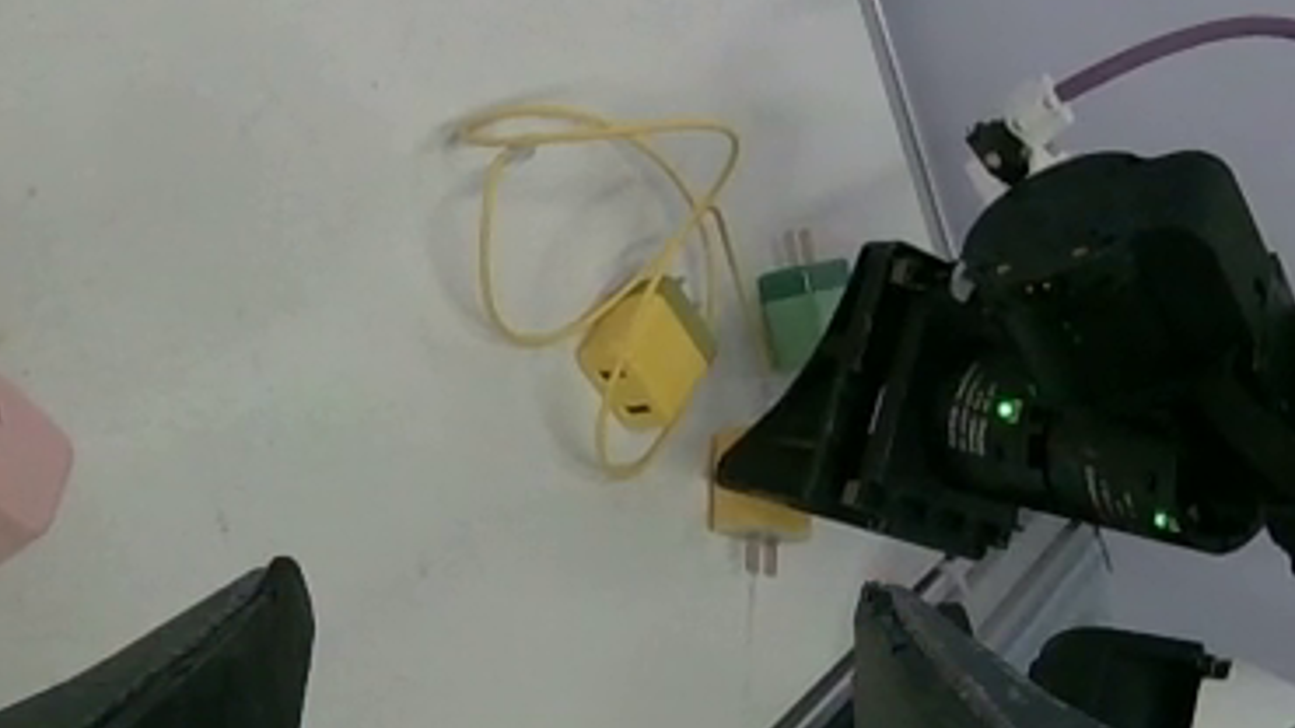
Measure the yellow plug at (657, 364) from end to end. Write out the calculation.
True span ≈ 4.5 cm
Edges: (616, 306), (684, 403)
Span in the image = √((684 - 616)² + (403 - 306)²) = 118 px
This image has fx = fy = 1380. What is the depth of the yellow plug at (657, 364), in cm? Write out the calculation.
Distance from the camera = focal length × true span / span in the image = 1380 × 4.5 / 118 = 52.6 cm
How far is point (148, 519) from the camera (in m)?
0.375
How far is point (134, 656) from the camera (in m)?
0.117
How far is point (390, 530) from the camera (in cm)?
43.8
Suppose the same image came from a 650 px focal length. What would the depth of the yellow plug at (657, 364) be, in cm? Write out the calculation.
Distance from the camera = focal length × true span / span in the image = 650 × 4.5 / 118 = 24.8 cm
